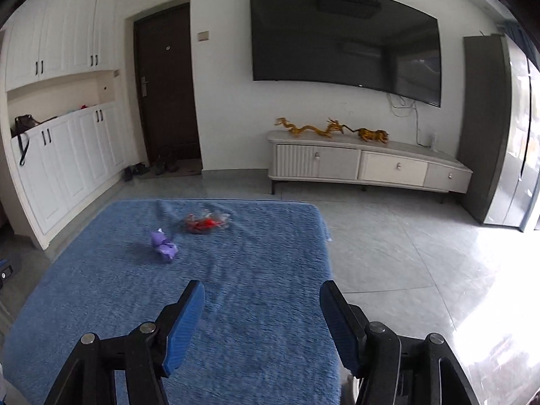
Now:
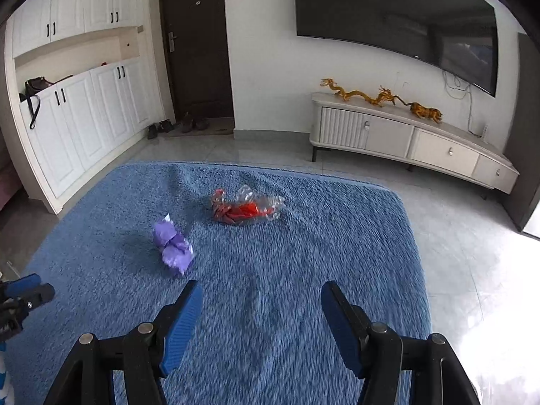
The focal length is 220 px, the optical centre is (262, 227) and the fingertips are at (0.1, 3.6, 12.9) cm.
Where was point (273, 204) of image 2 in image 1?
[222, 218]
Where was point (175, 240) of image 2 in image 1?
[166, 241]
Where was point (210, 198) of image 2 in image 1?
[185, 220]
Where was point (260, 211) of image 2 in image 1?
[215, 223]
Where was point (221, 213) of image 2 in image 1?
[192, 227]
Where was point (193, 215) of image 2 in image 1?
[175, 230]
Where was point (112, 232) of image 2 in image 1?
[119, 245]
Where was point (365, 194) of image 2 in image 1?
[289, 208]
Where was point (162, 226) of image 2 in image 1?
[157, 233]
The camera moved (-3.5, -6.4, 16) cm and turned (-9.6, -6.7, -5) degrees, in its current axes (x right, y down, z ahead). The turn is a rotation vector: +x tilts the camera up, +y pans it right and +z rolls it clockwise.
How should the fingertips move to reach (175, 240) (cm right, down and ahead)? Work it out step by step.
Match in image 1: (166, 241)
Lens distortion: small
With the camera's turn undone = (166, 241) rotated by (9.6, 6.7, 5) degrees = (196, 197)
Disparity in y = 197 - 240 = -43 px
Pixels from centre = 197 - 227 = -30 px
Depth = (focal length * move down - pixels from centre * move ahead) / disparity = (220 * (-6.4) - (-30) * 16) / (-43) = (-1408 - (-480)) / (-43) = -928 / (-43) = 21.6 cm
Right of the camera: about -9.1 cm
Down from the camera: about 1.3 cm
Offset = (right, down, depth) - fingertips = (-9.1, 1.3, 21.6) - (0.1, 3.6, 12.9) = (-9.2, -2.3, 8.7) cm
Between the fingers? no
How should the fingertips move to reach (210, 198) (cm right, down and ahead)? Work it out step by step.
Match in image 1: (185, 220)
Lens distortion: small
With the camera's turn undone = (185, 220) rotated by (9.6, 6.7, 5) degrees = (214, 178)
Disparity in y = 178 - 198 = -20 px
Pixels from centre = 178 - 227 = -49 px
Depth = (focal length * move down - pixels from centre * move ahead) / disparity = (220 * (-6.4) - (-49) * 16) / (-20) = (-1408 - (-784)) / (-20) = -624 / (-20) = 31.2 cm
Right of the camera: about -7.7 cm
Down from the camera: about -4.3 cm
Offset = (right, down, depth) - fingertips = (-7.7, -4.3, 31.2) - (0.1, 3.6, 12.9) = (-7.8, -7.9, 18.3) cm
Between the fingers? no
